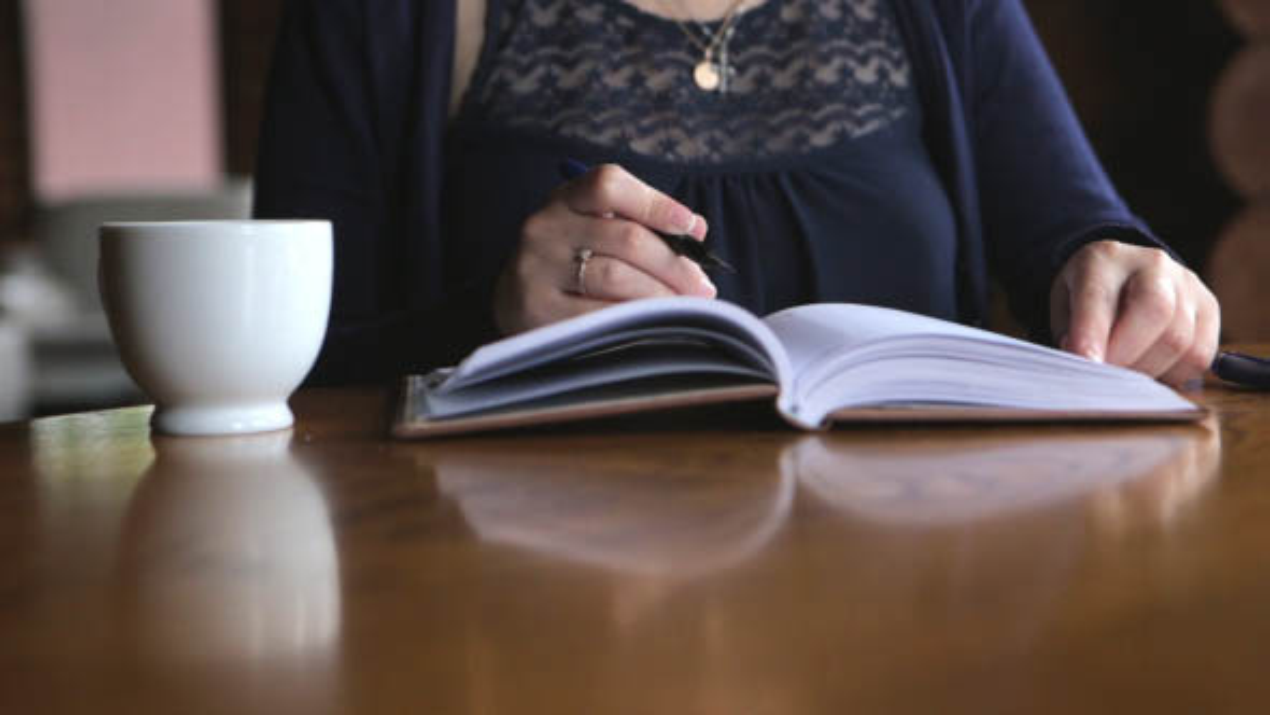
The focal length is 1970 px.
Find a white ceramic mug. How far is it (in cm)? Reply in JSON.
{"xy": [218, 317], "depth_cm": 73.1}
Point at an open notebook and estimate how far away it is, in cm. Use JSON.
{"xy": [773, 369], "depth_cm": 70.8}
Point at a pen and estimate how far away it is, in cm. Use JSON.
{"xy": [666, 237], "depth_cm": 83.2}
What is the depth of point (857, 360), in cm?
72.3
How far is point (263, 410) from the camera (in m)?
0.759
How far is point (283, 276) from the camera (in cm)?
74.0
